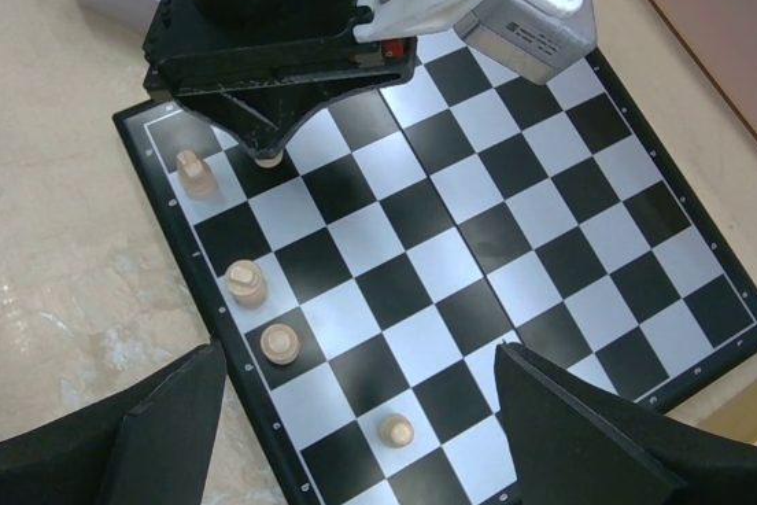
Which way should the camera pan to bring the light tan pawn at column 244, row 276 to the middle of the frame: left or right?
Answer: Left
Rotate the picture 90 degrees clockwise: which edge, bottom or top, is the light tan pawn now closer to?
Answer: Top
